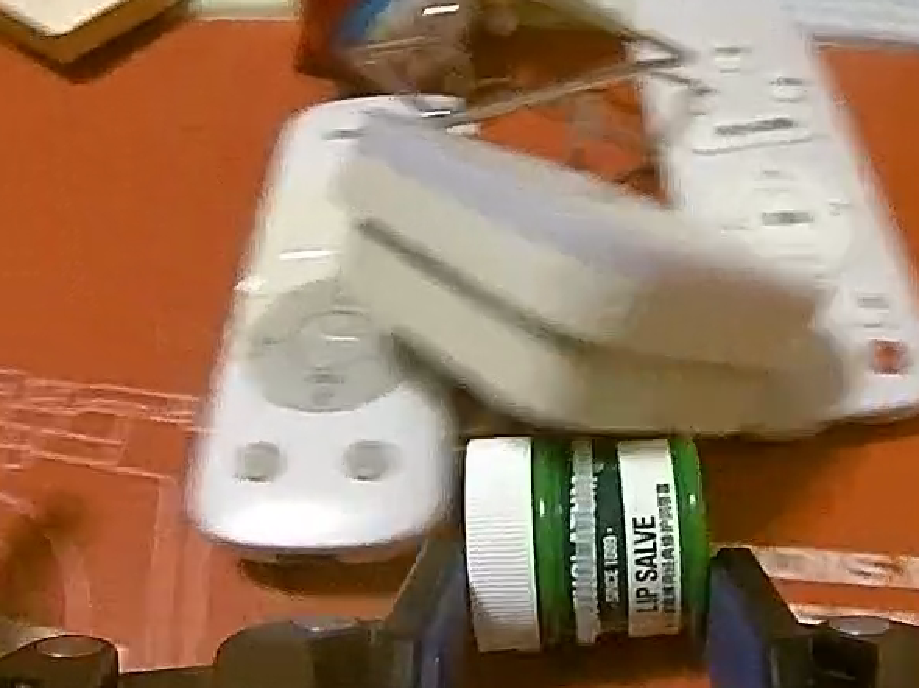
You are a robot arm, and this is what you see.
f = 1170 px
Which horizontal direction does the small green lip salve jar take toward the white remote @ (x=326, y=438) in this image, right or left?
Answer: left
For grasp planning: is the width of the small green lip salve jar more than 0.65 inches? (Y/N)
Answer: Y
